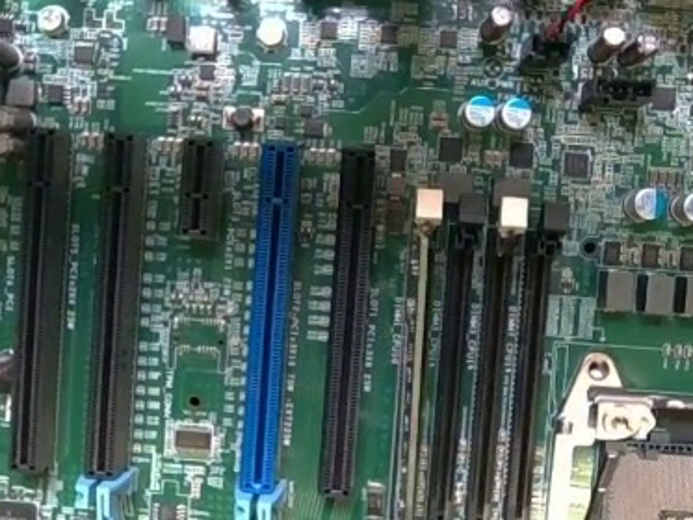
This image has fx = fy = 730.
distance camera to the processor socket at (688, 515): 196 mm
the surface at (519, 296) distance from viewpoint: 196 mm
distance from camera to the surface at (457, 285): 196 mm
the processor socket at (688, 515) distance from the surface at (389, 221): 114 mm
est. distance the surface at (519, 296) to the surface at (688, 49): 80 mm
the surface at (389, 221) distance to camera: 197 mm
